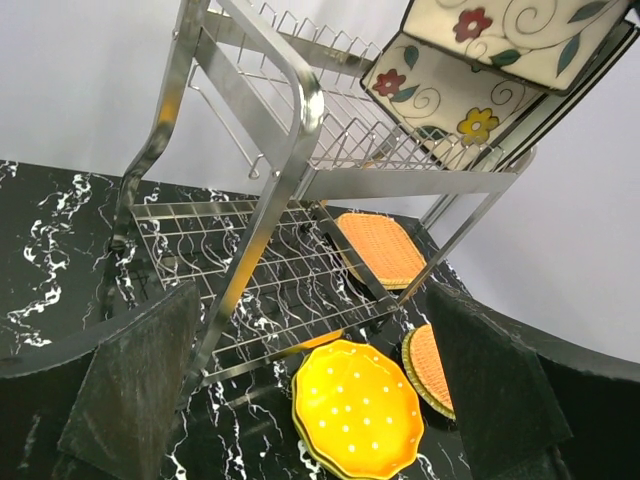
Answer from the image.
Relative to the camera, the spot at pixel [564, 135] sits at a depth of 0.820 m.
Relative to the camera, the spot at pixel [518, 186] sits at a depth of 0.896 m.
The straight-line distance between the spot at pixel [564, 135] and the spot at pixel [518, 186] is 0.138 m.
Looking at the spot at pixel [264, 97] and the spot at pixel [308, 115], the camera sits closer to the spot at pixel [308, 115].
The spot at pixel [217, 128] lies at roughly 0.689 m from the camera.
In this image, the depth of the spot at pixel [180, 161] is roughly 0.715 m.
